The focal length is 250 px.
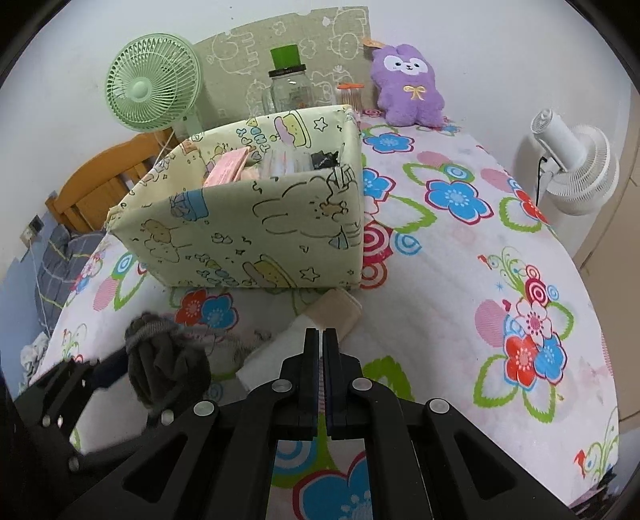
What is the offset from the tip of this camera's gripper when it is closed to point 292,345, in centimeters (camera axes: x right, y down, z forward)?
(-1.6, 0.5, 1.1)

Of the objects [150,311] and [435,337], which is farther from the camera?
[150,311]

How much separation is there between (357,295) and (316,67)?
54.7 centimetres

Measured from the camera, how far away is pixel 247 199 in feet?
0.40

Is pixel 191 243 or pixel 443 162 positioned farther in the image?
pixel 443 162

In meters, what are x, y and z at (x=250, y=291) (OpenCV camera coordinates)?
(-0.056, 0.014, 0.200)

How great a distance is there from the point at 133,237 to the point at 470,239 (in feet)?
0.94

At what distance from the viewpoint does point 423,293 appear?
0.17 metres

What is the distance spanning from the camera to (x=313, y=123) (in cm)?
21.4

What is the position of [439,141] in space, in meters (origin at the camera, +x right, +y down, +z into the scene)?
(0.205, -0.224, 0.337)

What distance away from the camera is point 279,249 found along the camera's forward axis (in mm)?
153

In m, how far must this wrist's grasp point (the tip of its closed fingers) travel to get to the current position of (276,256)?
0.06

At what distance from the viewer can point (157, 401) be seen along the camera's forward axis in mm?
107

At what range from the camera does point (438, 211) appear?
0.23 m

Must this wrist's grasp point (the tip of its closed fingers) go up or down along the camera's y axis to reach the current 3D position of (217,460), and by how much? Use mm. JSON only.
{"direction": "down", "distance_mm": 19}

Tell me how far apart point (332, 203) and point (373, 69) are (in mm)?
472

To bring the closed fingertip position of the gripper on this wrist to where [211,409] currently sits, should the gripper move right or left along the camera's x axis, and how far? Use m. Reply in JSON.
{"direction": "left", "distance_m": 0.034}

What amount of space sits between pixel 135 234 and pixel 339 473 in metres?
0.21

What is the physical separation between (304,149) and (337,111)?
0.178ft

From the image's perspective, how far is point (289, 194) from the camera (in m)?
0.12

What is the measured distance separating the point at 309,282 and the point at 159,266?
12.7cm

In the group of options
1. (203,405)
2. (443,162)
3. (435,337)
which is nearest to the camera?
(203,405)

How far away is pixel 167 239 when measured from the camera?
15.3cm

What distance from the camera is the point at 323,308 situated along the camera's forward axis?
0.17 metres

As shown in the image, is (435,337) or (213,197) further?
(435,337)

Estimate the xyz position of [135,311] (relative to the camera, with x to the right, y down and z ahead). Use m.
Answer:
(-0.196, 0.040, 0.210)

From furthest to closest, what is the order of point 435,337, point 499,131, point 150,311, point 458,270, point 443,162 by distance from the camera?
point 499,131 → point 443,162 → point 150,311 → point 458,270 → point 435,337
